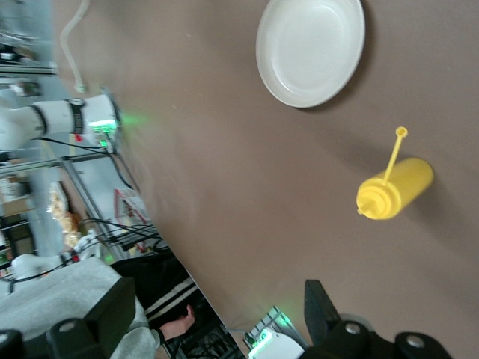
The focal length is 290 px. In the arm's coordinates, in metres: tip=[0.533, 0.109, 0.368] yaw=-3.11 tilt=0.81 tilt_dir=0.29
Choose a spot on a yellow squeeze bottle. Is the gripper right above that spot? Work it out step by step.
Yellow squeeze bottle: pixel (394, 189)
Spot straight below the gripper: (373, 191)
Offset right in the picture ≈ 0.017 m
Offset up in the picture ≈ 0.002 m
Picture right, in the arm's axes = (cos(yaw), sin(yaw)) = (cos(-3.11), sin(-3.11)) = (-1.000, -0.032)
Picture up, in the arm's axes = (-sin(yaw), cos(yaw)) = (0.032, -1.000)
Move = offset right · picture right + offset up · picture up = 0.017 · (-1.000, -0.032) + 0.002 · (0.032, -1.000) = (-0.017, -0.003) m
Target = tip + move = (0.533, 0.109) + (-0.017, -0.003) = (0.516, 0.106) m
Length of the move = √((-0.017)² + (-0.003)²) = 0.017 m
Lined up (within 0.02 m)? 0.017 < 0.02, so yes
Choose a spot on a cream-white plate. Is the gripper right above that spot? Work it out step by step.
Cream-white plate: pixel (310, 48)
Spot straight below the gripper: (373, 191)
Offset right in the picture ≈ -0.179 m
Offset up in the picture ≈ 0.172 m
Picture right, in the arm's axes = (cos(yaw), sin(yaw)) = (cos(-3.11), sin(-3.11)) = (-1.000, -0.032)
Picture up, in the arm's axes = (-sin(yaw), cos(yaw)) = (0.032, -1.000)
Move = offset right · picture right + offset up · picture up = -0.179 · (-1.000, -0.032) + 0.172 · (0.032, -1.000) = (0.185, -0.166) m
Target = tip + move = (0.533, 0.109) + (0.185, -0.166) = (0.718, -0.057) m
Length of the move = √(0.185² + (-0.166)²) = 0.249 m
Lined up (within 0.02 m)? 0.249 ≥ 0.02, so no
